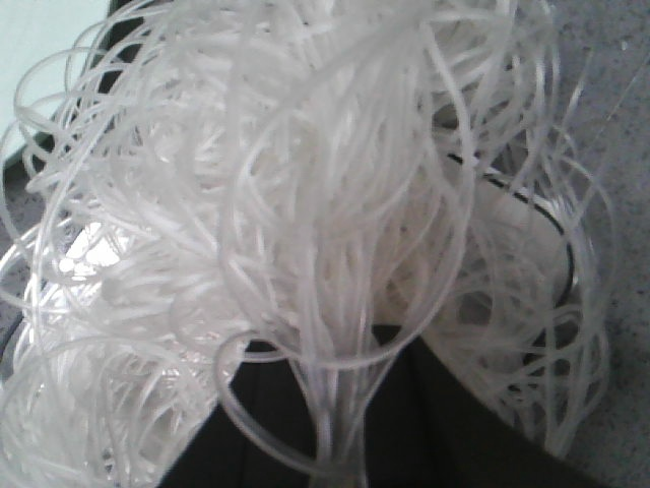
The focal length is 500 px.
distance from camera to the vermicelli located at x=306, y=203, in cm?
11.1 centimetres

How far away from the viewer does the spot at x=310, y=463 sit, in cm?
7.2 centimetres

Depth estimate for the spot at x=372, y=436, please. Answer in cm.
7.8 centimetres

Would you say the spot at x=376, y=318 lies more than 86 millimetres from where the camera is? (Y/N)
Y

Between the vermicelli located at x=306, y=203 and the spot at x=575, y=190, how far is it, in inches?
5.1 inches

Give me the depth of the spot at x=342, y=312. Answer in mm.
106 millimetres

